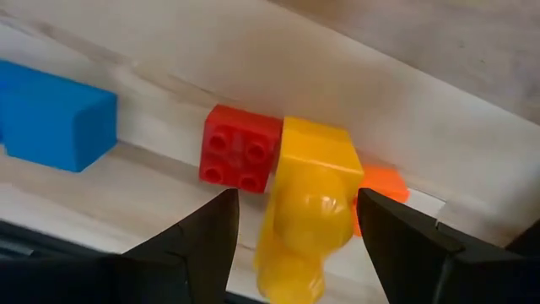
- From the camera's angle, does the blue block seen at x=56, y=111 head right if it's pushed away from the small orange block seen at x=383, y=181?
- no
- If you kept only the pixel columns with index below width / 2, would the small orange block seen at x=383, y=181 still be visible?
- no
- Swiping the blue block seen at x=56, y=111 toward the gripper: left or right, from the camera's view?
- right
